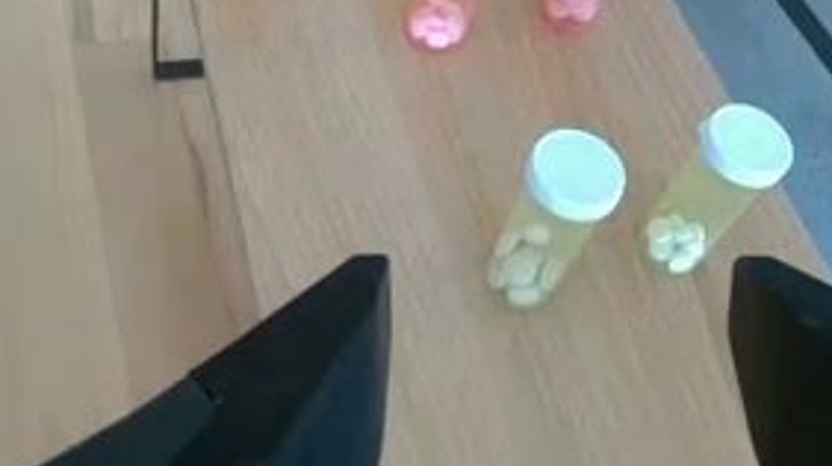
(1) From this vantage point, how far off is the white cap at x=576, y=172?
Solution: I'd estimate 257 mm.
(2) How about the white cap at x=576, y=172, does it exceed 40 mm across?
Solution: No
